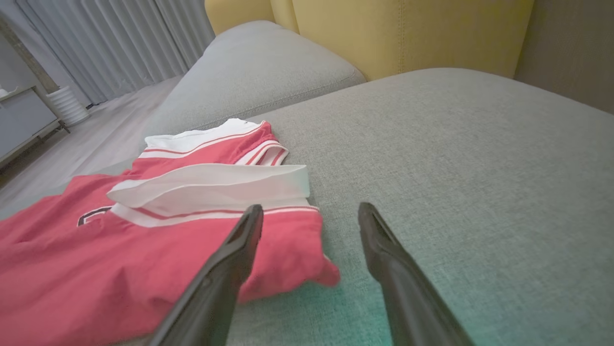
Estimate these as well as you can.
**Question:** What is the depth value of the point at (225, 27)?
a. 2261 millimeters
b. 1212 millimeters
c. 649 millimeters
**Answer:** a

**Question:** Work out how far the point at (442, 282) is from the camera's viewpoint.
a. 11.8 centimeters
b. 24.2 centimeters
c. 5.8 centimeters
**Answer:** a

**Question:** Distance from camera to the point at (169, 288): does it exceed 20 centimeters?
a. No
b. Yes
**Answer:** a

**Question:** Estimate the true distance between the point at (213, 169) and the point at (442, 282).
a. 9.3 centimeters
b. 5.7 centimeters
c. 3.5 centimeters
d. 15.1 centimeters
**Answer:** d

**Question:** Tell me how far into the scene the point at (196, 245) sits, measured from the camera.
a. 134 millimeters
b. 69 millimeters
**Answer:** a

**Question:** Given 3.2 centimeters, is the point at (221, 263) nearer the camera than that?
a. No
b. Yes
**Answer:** a

